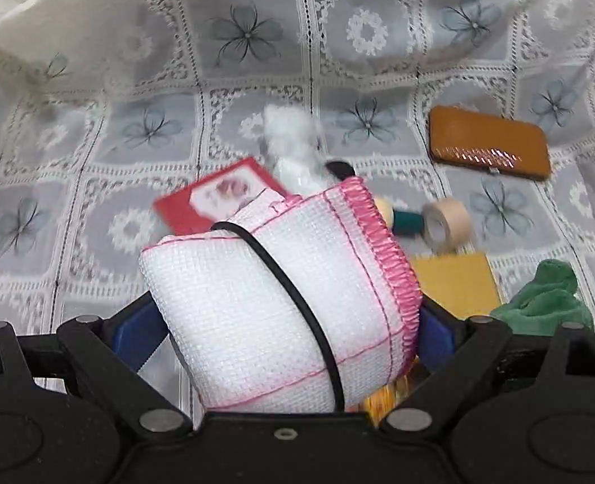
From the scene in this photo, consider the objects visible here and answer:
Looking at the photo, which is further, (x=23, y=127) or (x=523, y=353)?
(x=23, y=127)

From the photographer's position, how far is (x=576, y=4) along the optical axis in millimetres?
337

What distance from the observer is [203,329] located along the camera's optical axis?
0.345 ft

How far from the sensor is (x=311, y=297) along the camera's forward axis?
11.2 cm

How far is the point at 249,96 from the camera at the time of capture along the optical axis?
0.45 meters

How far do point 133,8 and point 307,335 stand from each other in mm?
381

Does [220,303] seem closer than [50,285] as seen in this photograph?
Yes

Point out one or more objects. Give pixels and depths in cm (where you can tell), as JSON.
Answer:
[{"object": "white mesh pouch", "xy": [277, 304]}, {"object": "tape roll", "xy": [446, 221], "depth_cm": 34.4}, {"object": "lace tablecloth", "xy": [340, 27]}, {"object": "yellow card", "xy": [452, 287], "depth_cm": 31.7}]

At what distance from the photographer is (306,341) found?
0.352ft

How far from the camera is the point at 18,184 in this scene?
1.252 ft

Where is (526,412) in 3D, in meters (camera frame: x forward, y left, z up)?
(0.057, -0.037, -0.029)

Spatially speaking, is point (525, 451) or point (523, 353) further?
point (523, 353)

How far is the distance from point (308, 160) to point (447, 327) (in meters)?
0.26

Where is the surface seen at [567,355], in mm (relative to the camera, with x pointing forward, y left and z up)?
(73, -56, -25)

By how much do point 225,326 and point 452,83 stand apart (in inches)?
17.46

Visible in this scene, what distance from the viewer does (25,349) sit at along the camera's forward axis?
0.08 metres

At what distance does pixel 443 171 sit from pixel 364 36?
0.17m

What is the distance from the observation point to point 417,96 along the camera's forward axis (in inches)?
18.06
